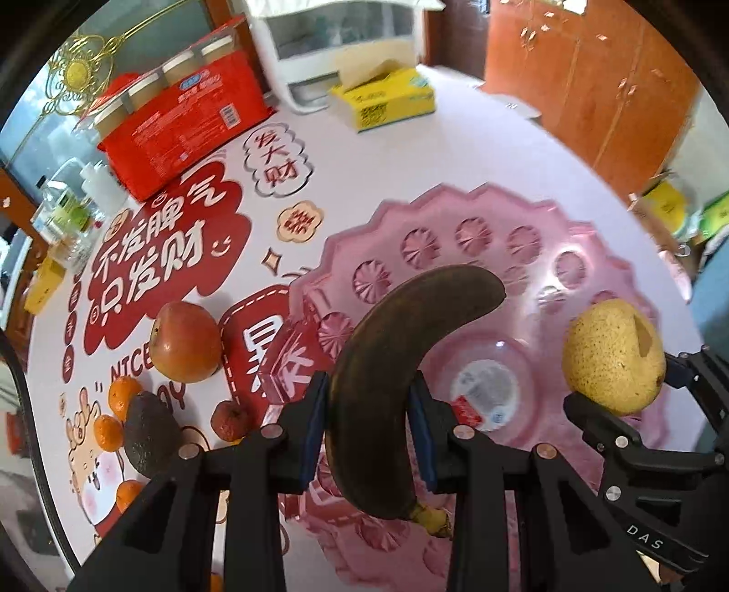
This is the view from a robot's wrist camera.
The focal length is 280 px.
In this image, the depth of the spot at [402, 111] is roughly 322 millimeters.
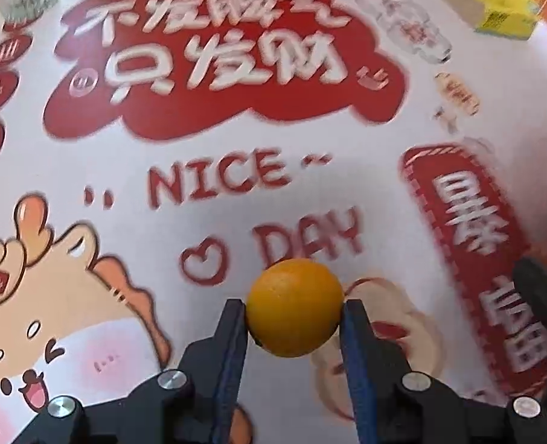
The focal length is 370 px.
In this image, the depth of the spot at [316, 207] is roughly 238 millimeters.
